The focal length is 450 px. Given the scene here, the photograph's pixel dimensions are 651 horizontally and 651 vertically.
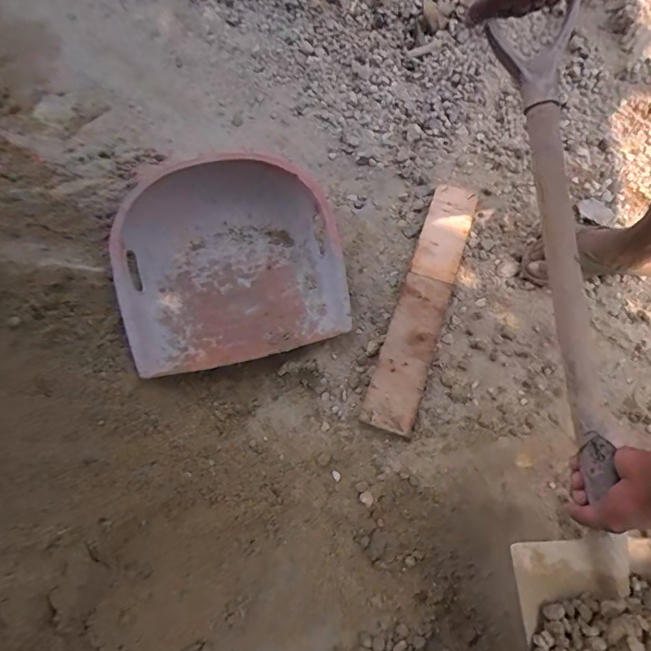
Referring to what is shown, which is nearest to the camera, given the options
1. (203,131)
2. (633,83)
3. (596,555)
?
(596,555)

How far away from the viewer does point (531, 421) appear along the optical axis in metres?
0.756

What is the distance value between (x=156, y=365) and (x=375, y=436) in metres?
0.401

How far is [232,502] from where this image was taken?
2.342 ft

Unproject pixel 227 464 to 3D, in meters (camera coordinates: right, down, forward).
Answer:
(-0.163, 0.230, 0.747)

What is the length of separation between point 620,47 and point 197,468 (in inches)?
44.87

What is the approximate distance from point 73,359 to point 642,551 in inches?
34.14

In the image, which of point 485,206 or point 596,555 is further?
point 485,206

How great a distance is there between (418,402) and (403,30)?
2.977ft

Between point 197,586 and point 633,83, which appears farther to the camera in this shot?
point 633,83

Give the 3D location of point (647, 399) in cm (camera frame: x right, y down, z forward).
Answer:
(53.5, 12.3, 74.8)

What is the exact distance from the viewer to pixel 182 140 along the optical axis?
3.600ft

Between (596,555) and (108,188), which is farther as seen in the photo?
(108,188)

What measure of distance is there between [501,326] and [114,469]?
70.1 cm

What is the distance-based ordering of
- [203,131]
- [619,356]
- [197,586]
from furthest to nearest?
[203,131] → [619,356] → [197,586]

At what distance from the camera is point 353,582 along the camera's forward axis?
69.2 centimetres

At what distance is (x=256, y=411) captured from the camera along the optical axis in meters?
0.816

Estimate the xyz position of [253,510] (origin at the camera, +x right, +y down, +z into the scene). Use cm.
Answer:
(-11.5, 29.2, 71.2)

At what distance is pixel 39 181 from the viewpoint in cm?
96.5

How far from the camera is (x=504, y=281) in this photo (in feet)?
2.879

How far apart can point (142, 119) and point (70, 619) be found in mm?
1097

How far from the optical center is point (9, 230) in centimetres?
85.0

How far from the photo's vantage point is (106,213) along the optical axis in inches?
37.67
